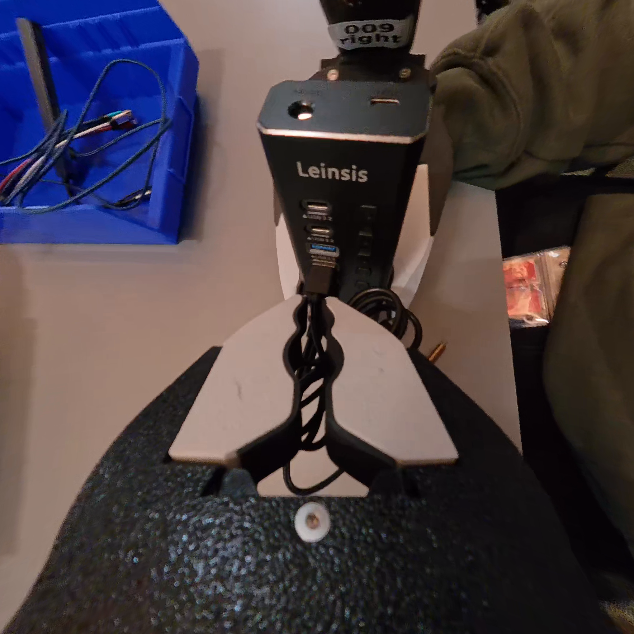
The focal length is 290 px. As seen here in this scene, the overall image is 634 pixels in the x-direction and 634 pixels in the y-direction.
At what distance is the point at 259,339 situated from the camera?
0.320 feet

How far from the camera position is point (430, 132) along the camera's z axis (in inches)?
6.58

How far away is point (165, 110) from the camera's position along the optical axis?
10.80 inches

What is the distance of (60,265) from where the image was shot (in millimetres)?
348

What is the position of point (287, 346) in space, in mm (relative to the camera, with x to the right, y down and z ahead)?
(-10, 10, 94)

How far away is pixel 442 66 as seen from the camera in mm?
212

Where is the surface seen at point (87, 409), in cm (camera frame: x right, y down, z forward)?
(-25.3, 10.2, 31.3)

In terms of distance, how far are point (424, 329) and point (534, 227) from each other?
0.171 metres

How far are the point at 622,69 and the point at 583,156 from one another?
0.199ft

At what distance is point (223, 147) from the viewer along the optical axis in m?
0.330

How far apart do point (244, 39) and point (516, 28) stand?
29.7cm

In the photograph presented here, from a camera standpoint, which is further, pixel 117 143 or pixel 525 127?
pixel 117 143

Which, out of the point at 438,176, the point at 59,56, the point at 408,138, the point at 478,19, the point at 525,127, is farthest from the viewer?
the point at 478,19

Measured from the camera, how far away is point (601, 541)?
0.267m

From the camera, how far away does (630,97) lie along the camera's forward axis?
0.215 meters

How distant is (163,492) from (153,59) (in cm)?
42.5

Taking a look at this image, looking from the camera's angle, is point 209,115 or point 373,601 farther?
point 209,115

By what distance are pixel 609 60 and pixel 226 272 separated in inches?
13.30

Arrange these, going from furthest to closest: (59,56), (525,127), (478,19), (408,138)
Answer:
(478,19)
(59,56)
(525,127)
(408,138)

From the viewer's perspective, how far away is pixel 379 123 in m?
0.081

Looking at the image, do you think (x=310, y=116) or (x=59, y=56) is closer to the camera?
(x=310, y=116)

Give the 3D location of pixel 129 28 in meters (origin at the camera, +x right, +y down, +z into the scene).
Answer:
(-0.184, -0.282, 0.288)

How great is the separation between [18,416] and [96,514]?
1.378ft
